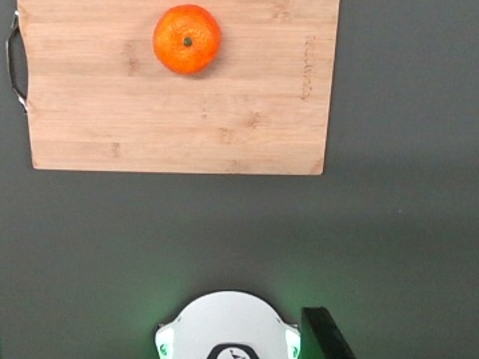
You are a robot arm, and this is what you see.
Prompt: Which is the shorter object by length in real life, the cutting board near [107, 108] or the orange near [187, 34]?
Response: the orange

Prompt: What horizontal direction, left or right, takes the cutting board near [107, 108] to the orange near [187, 34] in this picture?
Response: right

Prompt: With the orange near [187, 34] as the reference, is the cutting board near [107, 108] down or up on screen?
Response: down

